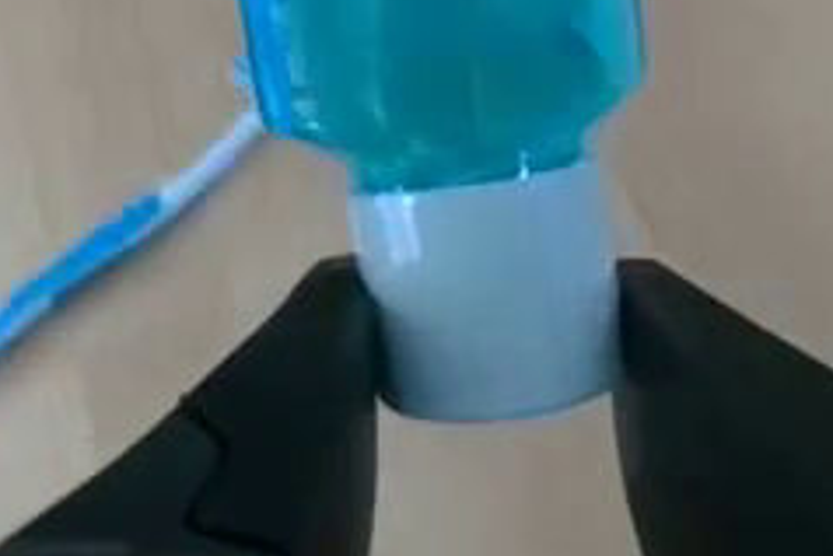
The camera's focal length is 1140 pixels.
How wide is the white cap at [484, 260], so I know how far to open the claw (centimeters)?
Probably around 2.0 centimeters.
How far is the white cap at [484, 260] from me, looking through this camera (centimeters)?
It's 9.0 centimeters away.
